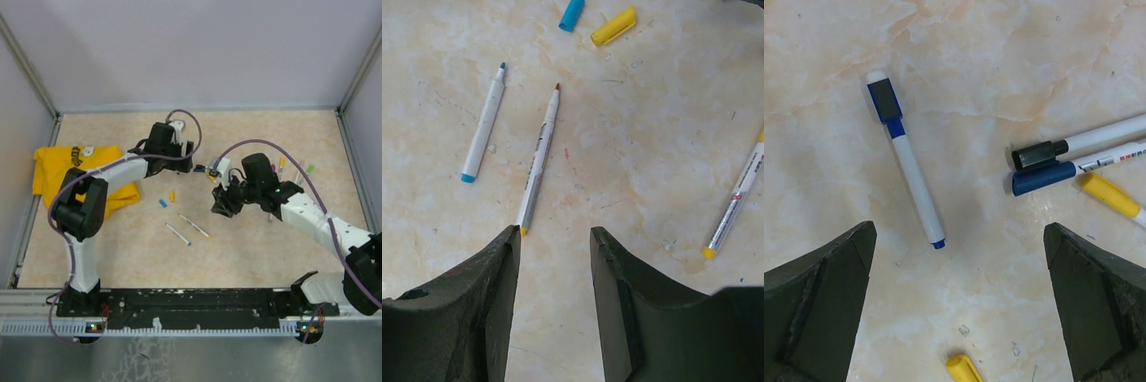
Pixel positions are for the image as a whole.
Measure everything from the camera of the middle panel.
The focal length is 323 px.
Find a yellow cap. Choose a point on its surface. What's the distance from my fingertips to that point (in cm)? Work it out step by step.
Where the fingertips would meet: at (556, 231), depth ≈ 14.9 cm
Yellow cap: at (614, 26), depth ≈ 27.2 cm
Ahead = object depth − fingertip depth = 27.2 − 14.9 = 12.3 cm
Right of the fingertips ≈ 4.6 cm
Down from the fingertips ≈ -15.7 cm
Straight-line distance = √(ahead² + right² + down²) = √(12.3² + 4.6² + (-15.7)²) = 20.5 cm
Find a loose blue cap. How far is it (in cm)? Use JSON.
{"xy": [571, 11], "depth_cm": 27.8}
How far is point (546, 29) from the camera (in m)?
0.290
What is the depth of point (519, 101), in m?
0.288
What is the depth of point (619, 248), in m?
0.113
